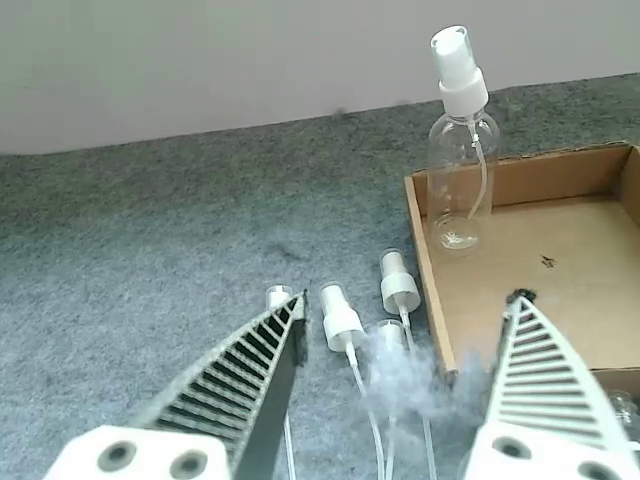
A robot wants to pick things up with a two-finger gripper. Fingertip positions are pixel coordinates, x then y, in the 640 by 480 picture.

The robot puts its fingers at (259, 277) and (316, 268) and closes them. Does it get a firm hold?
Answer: No

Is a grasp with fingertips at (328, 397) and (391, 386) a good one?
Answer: No

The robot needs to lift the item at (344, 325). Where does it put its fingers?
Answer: [[316, 340], [371, 325]]

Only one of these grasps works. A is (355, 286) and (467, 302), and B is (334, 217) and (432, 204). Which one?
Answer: A

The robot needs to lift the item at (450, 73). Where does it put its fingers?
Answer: [[362, 278], [453, 292]]

